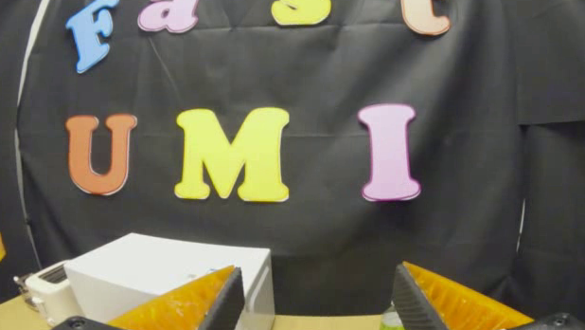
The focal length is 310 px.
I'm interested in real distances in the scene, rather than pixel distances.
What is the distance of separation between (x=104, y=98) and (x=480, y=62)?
4.123ft

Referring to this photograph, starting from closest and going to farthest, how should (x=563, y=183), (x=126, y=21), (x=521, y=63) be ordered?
(x=563, y=183), (x=521, y=63), (x=126, y=21)

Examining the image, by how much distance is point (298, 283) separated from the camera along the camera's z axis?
88.3 cm

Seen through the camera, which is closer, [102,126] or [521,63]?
[521,63]

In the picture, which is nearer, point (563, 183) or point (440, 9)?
point (563, 183)

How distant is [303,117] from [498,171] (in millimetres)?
624

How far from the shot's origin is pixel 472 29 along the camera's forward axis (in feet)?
2.462

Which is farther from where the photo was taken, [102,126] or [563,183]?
[102,126]

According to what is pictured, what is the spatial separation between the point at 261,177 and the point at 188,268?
395 millimetres

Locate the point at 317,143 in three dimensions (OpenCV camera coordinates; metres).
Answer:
(0.072, -0.069, 0.869)

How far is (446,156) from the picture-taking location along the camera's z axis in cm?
81.0

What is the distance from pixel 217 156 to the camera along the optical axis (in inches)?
35.37

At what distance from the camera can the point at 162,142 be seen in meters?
0.881

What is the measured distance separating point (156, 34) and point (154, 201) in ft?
2.064

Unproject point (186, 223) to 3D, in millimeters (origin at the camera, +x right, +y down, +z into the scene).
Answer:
(-330, 208, 896)

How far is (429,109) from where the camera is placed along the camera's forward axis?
2.601 ft

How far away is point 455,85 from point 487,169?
11.80 inches

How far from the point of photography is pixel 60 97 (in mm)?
908

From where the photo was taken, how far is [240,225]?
90.0 centimetres

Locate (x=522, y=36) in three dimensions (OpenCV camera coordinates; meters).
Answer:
(0.712, -0.445, 0.658)

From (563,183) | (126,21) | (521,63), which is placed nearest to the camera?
(563,183)

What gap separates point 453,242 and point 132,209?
1.031 metres

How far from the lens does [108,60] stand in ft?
2.918
